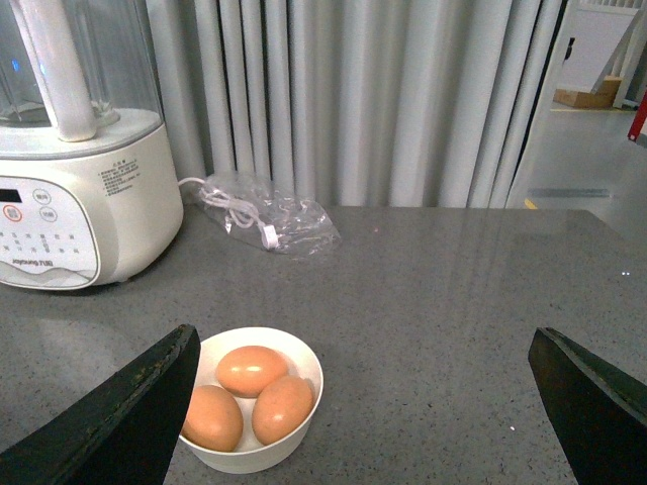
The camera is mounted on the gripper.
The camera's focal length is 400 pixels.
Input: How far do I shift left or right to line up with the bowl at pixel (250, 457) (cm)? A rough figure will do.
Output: Left 6 centimeters
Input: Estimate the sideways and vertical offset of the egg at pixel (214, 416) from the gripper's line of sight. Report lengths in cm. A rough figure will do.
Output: Left 9 centimeters / down 18 centimeters
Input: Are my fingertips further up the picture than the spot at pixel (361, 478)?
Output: Yes
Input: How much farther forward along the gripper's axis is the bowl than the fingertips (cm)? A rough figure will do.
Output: 9 centimeters
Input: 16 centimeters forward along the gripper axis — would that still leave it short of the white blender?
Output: Yes
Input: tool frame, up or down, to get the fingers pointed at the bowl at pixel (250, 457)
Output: Down
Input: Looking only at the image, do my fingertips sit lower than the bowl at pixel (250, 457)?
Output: No
